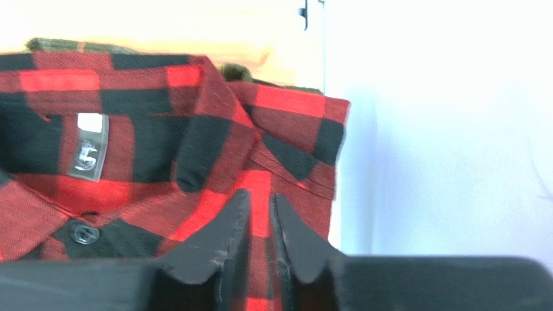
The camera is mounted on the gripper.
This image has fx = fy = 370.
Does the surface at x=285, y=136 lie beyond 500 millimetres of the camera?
no
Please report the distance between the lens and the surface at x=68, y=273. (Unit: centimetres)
3.3
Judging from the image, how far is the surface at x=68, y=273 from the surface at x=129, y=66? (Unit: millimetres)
166
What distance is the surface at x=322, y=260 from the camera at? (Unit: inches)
3.2
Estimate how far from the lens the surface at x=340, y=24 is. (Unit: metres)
0.308
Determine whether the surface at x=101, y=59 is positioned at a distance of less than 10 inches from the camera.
yes
